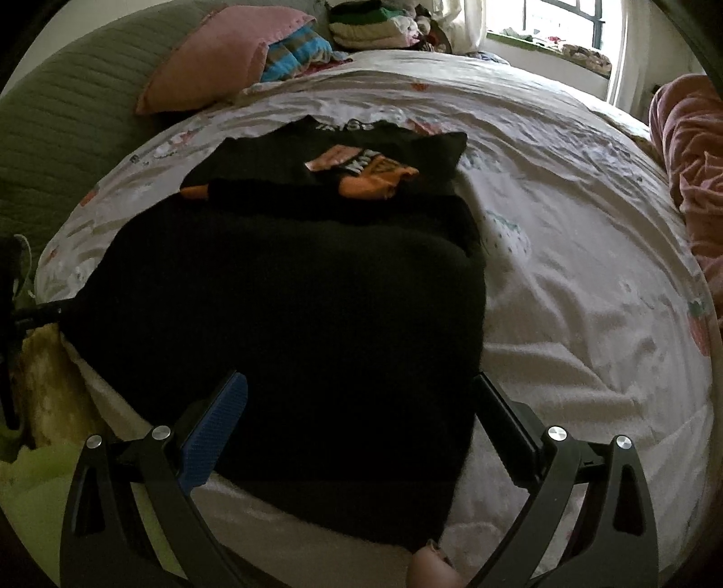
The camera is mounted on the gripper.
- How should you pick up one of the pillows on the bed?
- Pinch an edge or corner and lift gently.
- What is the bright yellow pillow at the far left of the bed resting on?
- The pillow is pink, not yellow.
- Tell me the distance from the viewpoint to the orange cuff at [194, 192]. (Unit: m) Answer in a sentence.
- The orange cuff at [194, 192] is at a depth of 0.288 m.
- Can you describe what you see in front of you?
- A dark garment with orange details is spread out on a bed with a pale patterned sheet, with pillows, piled fabrics and a window behind it.
- Which one is deeper in the image, the spot at [517, 239] or the spot at [309, 484]? Answer in a sentence.
- Of the spot at [309, 484] and the spot at [517, 239], the camera is farther from the spot at [517, 239].
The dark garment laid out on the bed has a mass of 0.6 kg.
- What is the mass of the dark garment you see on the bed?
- The dark garment has a mass of 0.6 kg.
- Tell me the distance from the viewpoint to the spot at [285, 528]. (Unit: m) Answer in a sentence.
- From the viewpoint of this photo, the spot at [285, 528] is 0.106 m away.
